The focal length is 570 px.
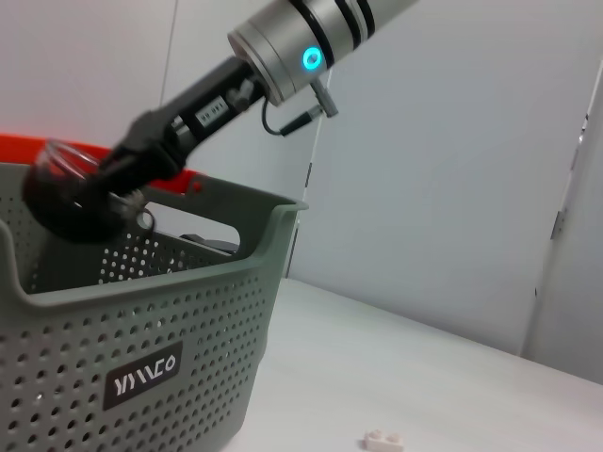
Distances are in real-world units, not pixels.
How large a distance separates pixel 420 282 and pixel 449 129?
0.25 meters

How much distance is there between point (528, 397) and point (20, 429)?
611 mm

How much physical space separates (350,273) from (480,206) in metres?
0.24

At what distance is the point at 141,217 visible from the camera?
1.778 feet

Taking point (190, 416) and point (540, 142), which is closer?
point (190, 416)

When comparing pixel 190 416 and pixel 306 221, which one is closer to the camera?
pixel 190 416

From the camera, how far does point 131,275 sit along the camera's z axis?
0.54 meters

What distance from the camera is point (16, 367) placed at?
237 millimetres

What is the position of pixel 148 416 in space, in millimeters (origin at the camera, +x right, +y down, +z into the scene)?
(-82, 104, 321)

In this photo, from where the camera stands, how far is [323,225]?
0.99m

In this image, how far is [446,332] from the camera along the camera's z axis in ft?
2.94

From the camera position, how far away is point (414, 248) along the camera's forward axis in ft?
3.07

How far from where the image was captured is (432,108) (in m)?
0.90

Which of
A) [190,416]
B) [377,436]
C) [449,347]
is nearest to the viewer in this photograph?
[190,416]

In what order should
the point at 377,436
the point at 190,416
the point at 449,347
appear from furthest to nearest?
1. the point at 449,347
2. the point at 377,436
3. the point at 190,416

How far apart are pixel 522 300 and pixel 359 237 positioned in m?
0.27

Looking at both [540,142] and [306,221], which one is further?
[306,221]

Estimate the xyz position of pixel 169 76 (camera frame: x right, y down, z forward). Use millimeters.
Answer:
(-141, -170, 638)

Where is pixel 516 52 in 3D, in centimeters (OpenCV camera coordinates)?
(32.3, -26.1, 85.1)

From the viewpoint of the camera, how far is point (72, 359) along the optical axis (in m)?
0.26

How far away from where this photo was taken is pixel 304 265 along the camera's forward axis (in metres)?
1.02

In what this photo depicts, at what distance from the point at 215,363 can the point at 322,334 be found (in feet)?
1.30

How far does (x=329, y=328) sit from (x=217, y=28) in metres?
0.41
